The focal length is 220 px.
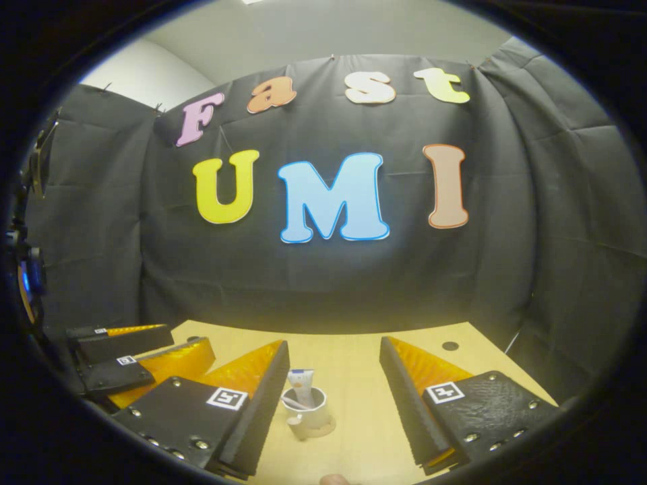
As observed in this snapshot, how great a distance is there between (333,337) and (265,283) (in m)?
0.320

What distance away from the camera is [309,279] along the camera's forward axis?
71.8 centimetres

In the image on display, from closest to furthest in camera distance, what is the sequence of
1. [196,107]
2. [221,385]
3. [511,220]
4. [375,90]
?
[221,385] → [511,220] → [375,90] → [196,107]

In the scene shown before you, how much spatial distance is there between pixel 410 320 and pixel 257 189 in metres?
0.754

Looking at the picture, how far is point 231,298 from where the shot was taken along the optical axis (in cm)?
78.0

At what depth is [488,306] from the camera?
1.870 ft

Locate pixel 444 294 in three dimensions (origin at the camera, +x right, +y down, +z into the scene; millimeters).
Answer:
(395, 192, 615)

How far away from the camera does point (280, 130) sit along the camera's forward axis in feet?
2.423

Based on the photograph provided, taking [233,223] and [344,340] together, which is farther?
[233,223]

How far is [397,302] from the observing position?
652 mm

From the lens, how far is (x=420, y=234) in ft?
2.045

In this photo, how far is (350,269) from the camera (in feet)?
2.240

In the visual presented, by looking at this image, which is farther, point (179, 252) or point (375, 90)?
point (179, 252)

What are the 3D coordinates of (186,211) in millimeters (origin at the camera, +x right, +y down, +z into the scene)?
(-603, -156, 813)

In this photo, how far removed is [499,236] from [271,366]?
0.772m

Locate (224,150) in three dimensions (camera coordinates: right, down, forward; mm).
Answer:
(-426, -448, 786)

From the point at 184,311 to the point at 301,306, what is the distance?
59.7cm

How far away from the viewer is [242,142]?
77.0 centimetres

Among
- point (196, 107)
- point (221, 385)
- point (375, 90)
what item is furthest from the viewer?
point (196, 107)

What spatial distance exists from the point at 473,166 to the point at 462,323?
62.9cm

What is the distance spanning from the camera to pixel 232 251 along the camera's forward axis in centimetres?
77.7

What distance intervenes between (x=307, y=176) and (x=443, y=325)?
29.55 inches

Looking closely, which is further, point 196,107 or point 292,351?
point 196,107
